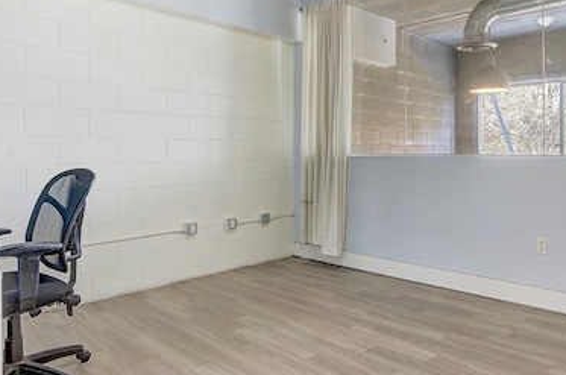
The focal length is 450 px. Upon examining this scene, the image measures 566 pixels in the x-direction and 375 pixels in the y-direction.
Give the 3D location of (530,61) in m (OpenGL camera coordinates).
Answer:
(1.89, 0.96, -3.20)

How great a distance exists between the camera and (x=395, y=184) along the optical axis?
4159 mm

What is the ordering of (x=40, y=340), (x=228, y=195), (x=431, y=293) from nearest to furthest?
(x=40, y=340)
(x=431, y=293)
(x=228, y=195)

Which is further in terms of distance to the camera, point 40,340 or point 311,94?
point 311,94

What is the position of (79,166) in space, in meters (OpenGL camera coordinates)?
(-1.54, 0.18, -3.66)

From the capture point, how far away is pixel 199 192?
4.42m

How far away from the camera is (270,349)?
9.14 ft

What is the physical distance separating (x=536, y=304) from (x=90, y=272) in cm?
340

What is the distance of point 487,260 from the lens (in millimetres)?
3539

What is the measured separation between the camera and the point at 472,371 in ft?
7.91

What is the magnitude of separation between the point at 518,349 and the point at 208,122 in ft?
10.4

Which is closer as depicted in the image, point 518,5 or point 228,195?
point 518,5

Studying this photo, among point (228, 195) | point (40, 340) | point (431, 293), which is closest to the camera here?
point (40, 340)

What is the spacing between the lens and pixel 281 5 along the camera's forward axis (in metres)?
4.69

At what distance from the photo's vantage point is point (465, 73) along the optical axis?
3.56 m

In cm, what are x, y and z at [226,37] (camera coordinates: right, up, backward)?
(-55, 151, -450)

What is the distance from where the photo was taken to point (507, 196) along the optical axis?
337 centimetres

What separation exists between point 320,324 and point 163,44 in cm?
271

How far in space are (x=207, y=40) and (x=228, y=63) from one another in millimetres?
310

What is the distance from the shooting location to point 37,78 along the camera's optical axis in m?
3.44

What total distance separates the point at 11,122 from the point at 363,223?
301 cm

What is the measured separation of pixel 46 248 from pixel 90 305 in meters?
1.69
